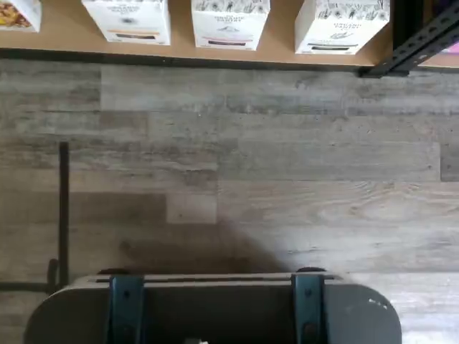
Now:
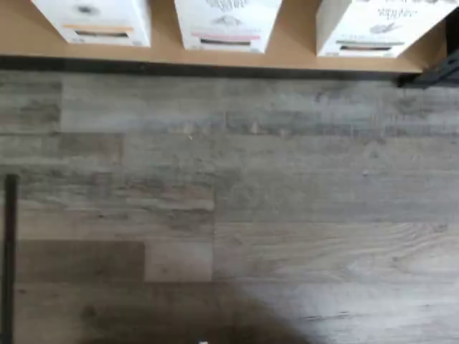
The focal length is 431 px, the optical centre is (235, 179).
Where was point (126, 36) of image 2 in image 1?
[153, 38]
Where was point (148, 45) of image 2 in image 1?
[169, 44]
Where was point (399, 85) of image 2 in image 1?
[359, 75]
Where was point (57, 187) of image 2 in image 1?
[99, 152]
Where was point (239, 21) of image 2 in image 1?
[237, 29]
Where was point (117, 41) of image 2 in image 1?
[146, 41]
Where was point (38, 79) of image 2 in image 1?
[82, 70]
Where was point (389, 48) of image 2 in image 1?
[347, 48]
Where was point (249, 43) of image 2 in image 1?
[244, 44]
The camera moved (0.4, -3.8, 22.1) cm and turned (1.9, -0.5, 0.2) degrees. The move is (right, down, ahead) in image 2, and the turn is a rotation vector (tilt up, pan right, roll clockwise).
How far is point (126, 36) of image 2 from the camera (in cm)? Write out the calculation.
Same point in image 1: (153, 38)
Lens distortion: small
With the camera's turn undone = (153, 38) rotated by (-1.9, 0.5, -0.2) degrees = (157, 54)
Disparity in x = 157 - 126 = 31 px
Pixels from centre = 157 - 235 = -78 px
Depth = (focal length * move right - pixels from centre * move ahead) / disparity = (431 * 0.4 - (-78) * 22.1) / 31 = (172.4 - (-1723.8)) / 31 = 1896.2 / 31 = 61.2 cm
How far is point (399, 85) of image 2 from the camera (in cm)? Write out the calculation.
Same point in image 1: (359, 75)
Lens distortion: small
With the camera's turn undone = (359, 75) rotated by (-1.9, 0.5, -0.2) degrees = (362, 89)
Disparity in x = 362 - 399 = -37 px
Pixels from centre = 362 - 235 = 127 px
Depth = (focal length * move right - pixels from centre * move ahead) / disparity = (431 * 0.4 - 127 * 22.1) / (-37) = (172.4 - 2806.7) / (-37) = -2634.3 / (-37) = 71.2 cm
